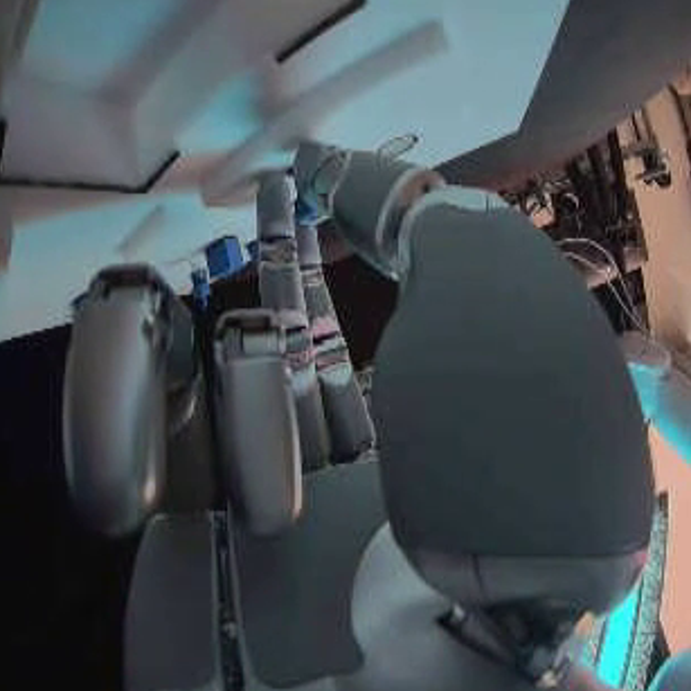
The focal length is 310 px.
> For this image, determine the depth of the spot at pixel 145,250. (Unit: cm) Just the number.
15.3
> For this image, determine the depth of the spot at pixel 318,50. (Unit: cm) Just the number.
6.5
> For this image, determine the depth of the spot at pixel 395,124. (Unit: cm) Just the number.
12.0
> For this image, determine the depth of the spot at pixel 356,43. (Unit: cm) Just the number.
6.7
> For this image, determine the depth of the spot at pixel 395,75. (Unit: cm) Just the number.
8.5
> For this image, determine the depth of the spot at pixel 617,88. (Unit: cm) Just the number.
14.4
